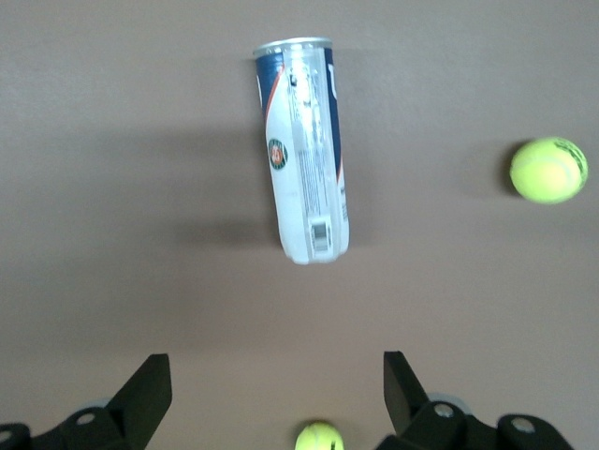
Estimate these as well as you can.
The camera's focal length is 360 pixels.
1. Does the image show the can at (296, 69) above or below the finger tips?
Above
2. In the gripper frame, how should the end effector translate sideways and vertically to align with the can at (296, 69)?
Right: 8 mm; up: 175 mm
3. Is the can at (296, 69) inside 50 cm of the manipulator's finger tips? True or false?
True
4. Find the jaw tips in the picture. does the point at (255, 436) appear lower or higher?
Lower
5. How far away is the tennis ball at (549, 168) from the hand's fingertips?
334 mm
